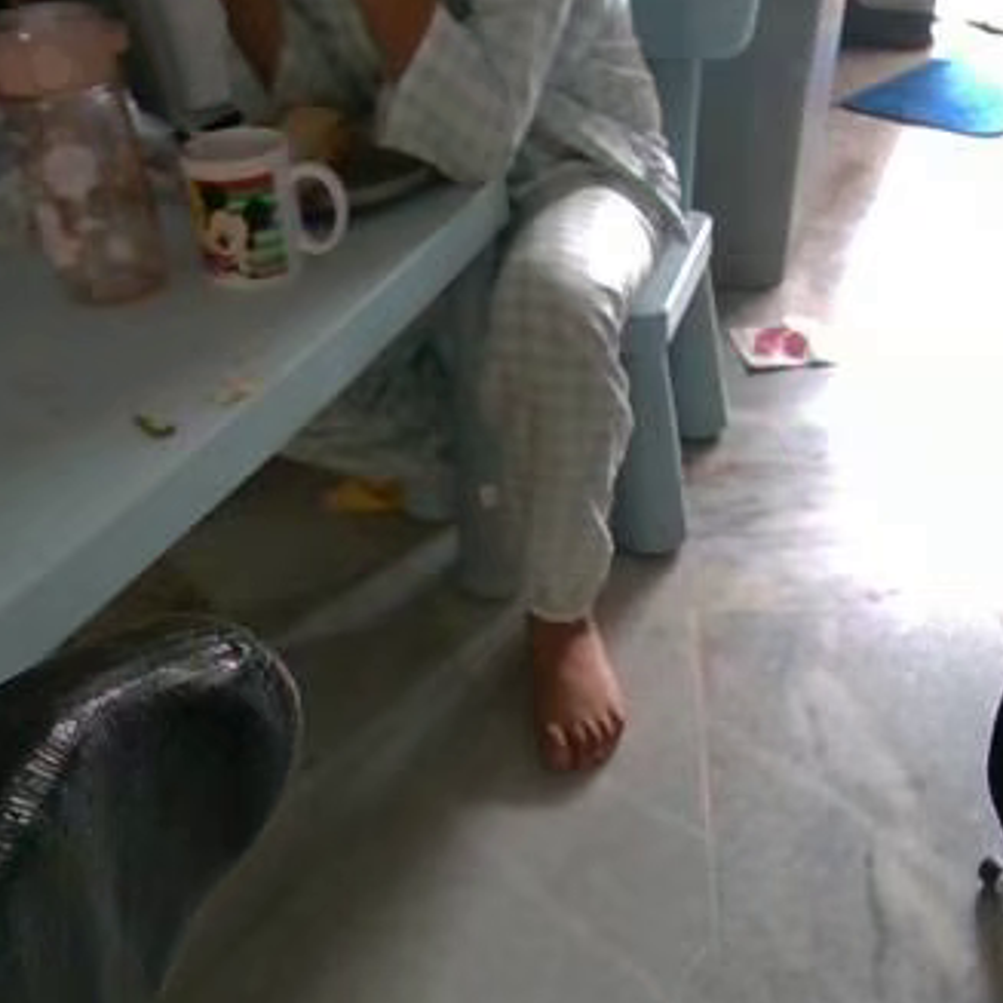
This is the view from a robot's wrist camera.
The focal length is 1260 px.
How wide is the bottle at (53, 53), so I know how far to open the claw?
8 cm
